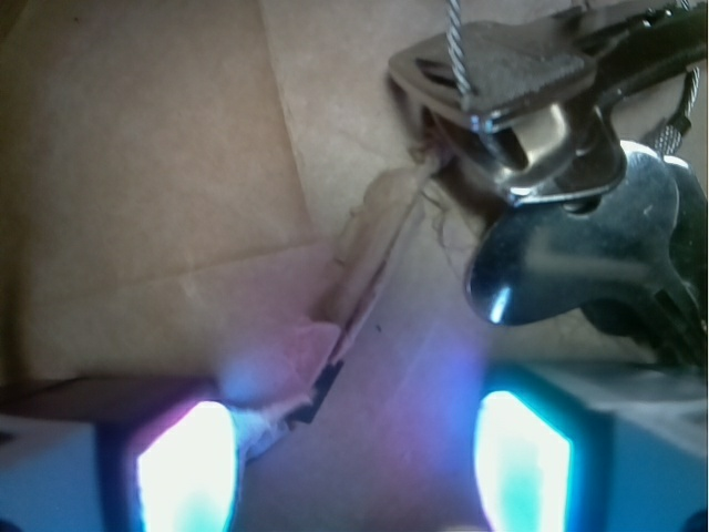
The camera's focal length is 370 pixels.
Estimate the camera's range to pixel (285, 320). 6.1 cm
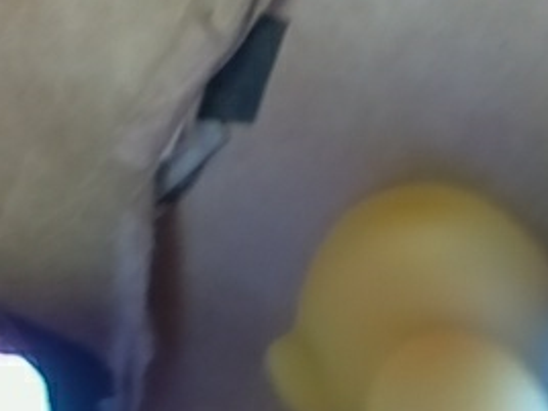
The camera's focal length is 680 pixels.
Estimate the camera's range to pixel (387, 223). 7.7 cm
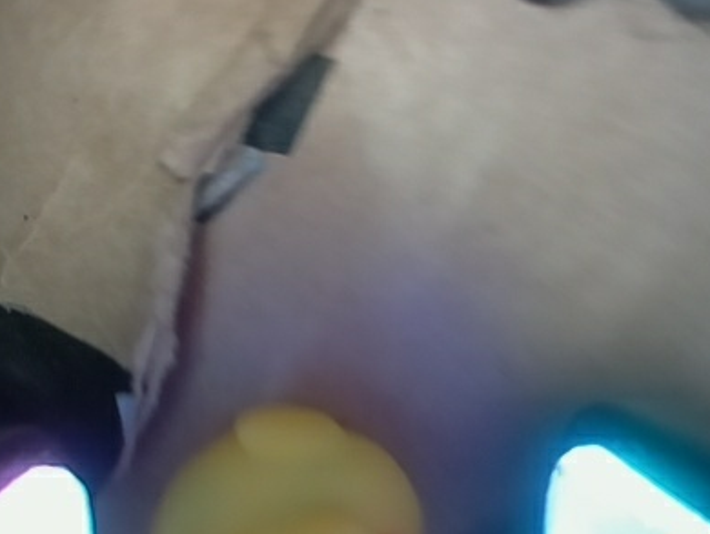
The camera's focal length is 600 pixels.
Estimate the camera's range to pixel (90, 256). 7.8 cm
